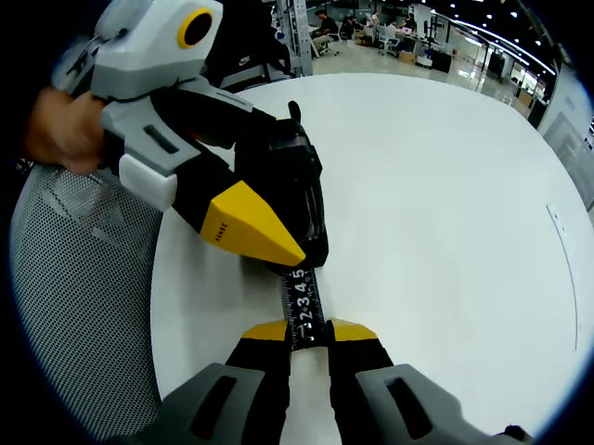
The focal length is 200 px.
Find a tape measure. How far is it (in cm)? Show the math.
Pixel: (303, 314)
Endpoints: (285, 311), (320, 304)
Span in pixels = sqrt((320 - 285)^2 + (311 - 304)^2) = 36 px
Physical span: about 2.1 cm
Depth = focal length * physical span / span in pixels = 200 * 2.1 / 36 = 11.7 cm
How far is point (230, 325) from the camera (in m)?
0.129
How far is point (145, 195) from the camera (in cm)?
6.4
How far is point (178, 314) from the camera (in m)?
0.135
